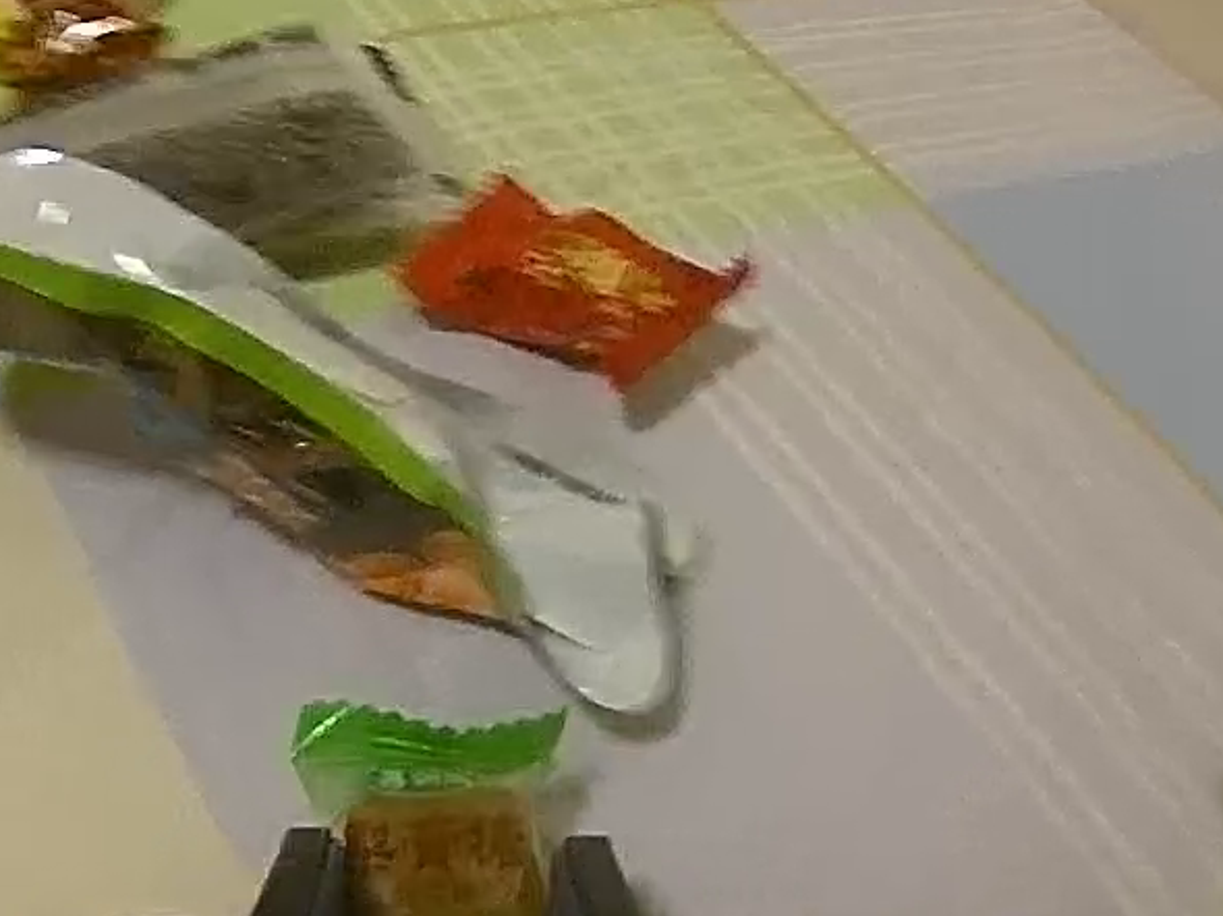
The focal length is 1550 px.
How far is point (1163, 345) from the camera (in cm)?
27.4
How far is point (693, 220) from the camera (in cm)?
27.5
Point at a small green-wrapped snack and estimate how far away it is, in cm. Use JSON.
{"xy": [438, 865], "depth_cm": 15.1}
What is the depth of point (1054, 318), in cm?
27.2
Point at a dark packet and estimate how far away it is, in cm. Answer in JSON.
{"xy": [270, 141], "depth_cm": 23.9}
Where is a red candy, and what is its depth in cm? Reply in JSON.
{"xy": [569, 276], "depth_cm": 23.2}
